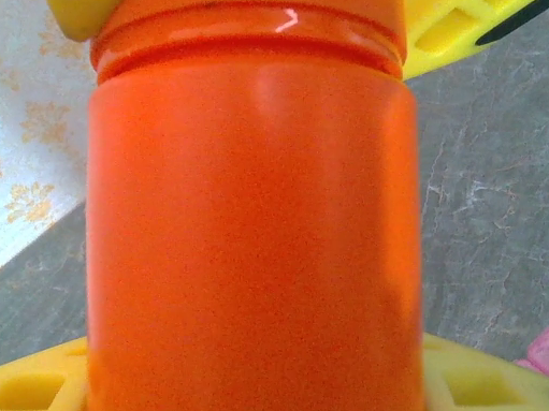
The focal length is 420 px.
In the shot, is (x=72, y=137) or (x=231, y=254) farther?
(x=72, y=137)

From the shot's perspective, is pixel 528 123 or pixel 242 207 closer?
pixel 242 207

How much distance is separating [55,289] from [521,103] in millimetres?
461

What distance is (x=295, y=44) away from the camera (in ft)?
0.171

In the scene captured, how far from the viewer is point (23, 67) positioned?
1.373 feet

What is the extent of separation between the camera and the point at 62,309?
38.2cm

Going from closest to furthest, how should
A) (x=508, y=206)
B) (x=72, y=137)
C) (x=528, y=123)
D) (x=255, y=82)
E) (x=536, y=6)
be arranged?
(x=255, y=82)
(x=536, y=6)
(x=508, y=206)
(x=528, y=123)
(x=72, y=137)

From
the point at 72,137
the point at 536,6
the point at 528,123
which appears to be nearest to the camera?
the point at 536,6

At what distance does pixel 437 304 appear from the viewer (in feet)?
0.890

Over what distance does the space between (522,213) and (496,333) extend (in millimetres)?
93

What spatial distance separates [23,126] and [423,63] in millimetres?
465

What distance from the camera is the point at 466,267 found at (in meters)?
0.281

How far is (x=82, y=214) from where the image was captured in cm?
48.3

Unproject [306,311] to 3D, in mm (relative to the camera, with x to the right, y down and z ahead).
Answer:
(4, 13, 53)

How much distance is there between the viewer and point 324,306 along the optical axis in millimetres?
53

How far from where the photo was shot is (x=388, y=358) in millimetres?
57

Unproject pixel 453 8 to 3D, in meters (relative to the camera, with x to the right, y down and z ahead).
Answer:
(0.031, -0.034, 0.072)

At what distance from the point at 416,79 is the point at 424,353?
16.27 inches

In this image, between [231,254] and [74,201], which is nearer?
[231,254]

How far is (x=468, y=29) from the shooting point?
0.079m

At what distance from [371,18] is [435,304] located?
249mm

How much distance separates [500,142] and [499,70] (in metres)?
0.103

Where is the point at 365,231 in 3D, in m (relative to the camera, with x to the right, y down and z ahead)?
(0.012, 0.003, 0.055)
